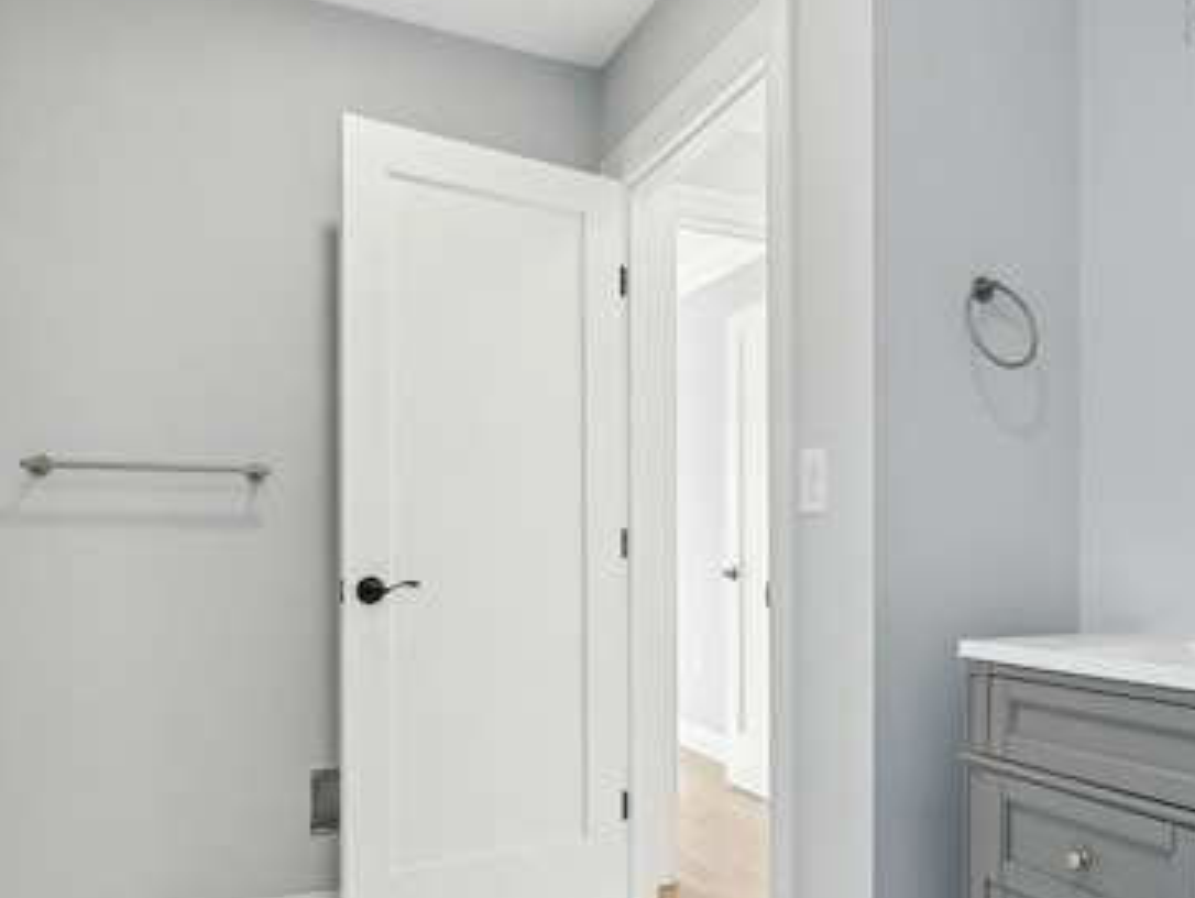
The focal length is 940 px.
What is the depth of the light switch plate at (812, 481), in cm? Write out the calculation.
Edge pixels: (813, 447), (813, 515)
Actual span ≈ 13.3 cm
Span in the image = 515 - 447 = 68 px
Depth = focal length · actual span / span in the image = 940 · 13.3 / 68 = 183.9 cm
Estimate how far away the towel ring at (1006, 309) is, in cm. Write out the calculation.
Edge pixels: (1001, 279), (1001, 370)
Actual span ≈ 17.2 cm
Span in the image = 370 - 279 = 91 px
Depth = focal length · actual span / span in the image = 940 · 17.2 / 91 = 177.7 cm
